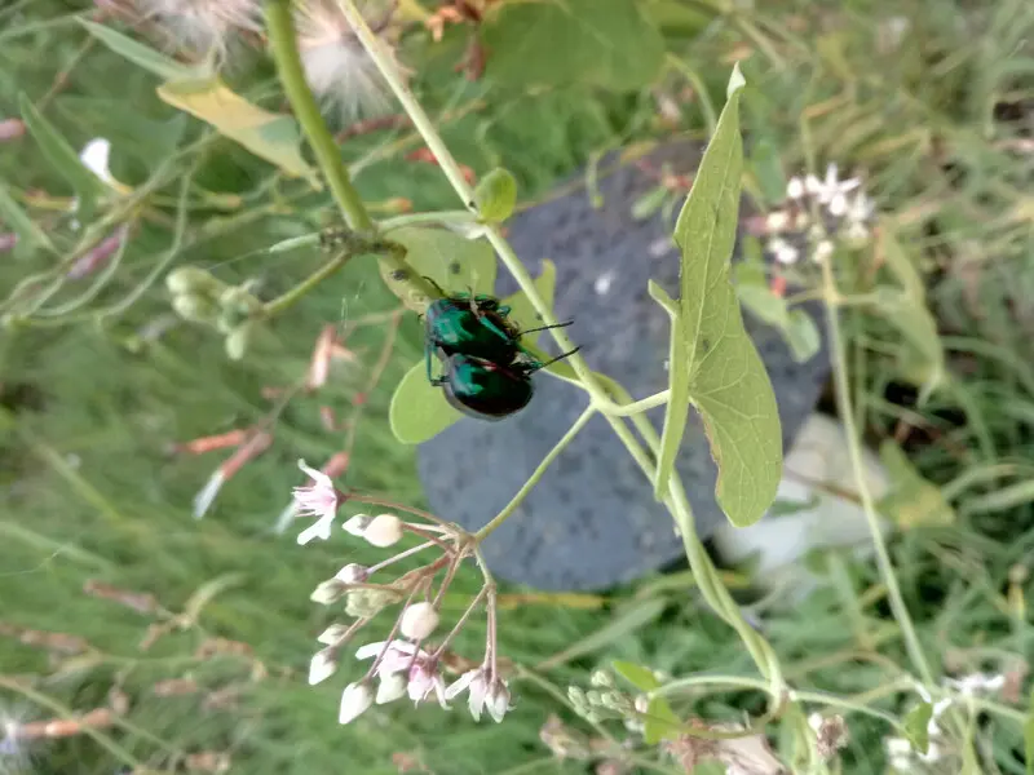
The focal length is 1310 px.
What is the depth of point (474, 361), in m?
0.157
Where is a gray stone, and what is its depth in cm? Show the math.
Location: (593, 469)
Edges: (543, 585), (671, 147)
Span in pixels = √((671 − 543)² + (585 − 147)²) = 456 px
Real span ≈ 8.9 cm
Depth = focal length × real span / span in pixels = 1310 × 8.9 / 456 = 25.6 cm
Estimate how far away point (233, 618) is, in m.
0.303
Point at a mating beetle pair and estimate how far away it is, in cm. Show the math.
Location: (480, 355)
Edges: (441, 299), (517, 411)
Span in pixels = √((517 − 441)² + (411 − 299)²) = 135 px
Real span ≈ 1.6 cm
Depth = focal length × real span / span in pixels = 1310 × 1.6 / 135 = 15.5 cm
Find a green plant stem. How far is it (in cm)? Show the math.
Location: (861, 479)
Edges: (822, 262), (927, 685)
Span in pixels = √((927 − 822)² + (685 − 262)²) = 436 px
Real span ≈ 7.3 cm
Depth = focal length × real span / span in pixels = 1310 × 7.3 / 436 = 21.9 cm
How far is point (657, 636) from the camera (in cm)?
27.6
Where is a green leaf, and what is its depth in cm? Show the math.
Location: (721, 339)
Edges: (733, 71), (737, 525)
Span in pixels = √((737 − 733)² + (525 − 71)²) = 454 px
Real span ≈ 5.0 cm
Depth = focal length × real span / span in pixels = 1310 × 5.0 / 454 = 14.4 cm
